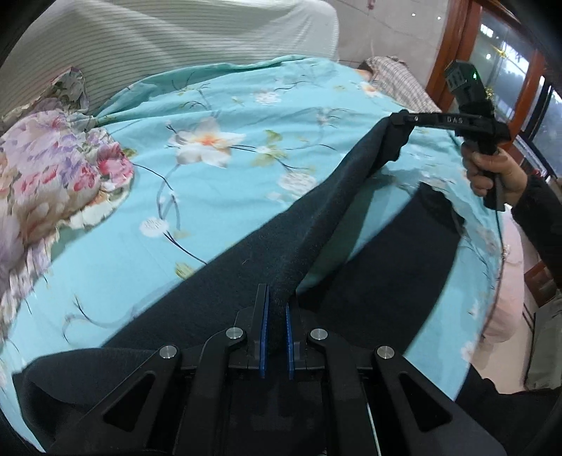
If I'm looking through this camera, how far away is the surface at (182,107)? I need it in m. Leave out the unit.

0.32

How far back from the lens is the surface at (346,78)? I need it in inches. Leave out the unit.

21

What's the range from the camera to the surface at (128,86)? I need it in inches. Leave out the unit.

10

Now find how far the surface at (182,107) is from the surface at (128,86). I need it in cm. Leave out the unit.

13

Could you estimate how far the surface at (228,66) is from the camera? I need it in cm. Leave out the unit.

38

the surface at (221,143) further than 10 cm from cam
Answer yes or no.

yes

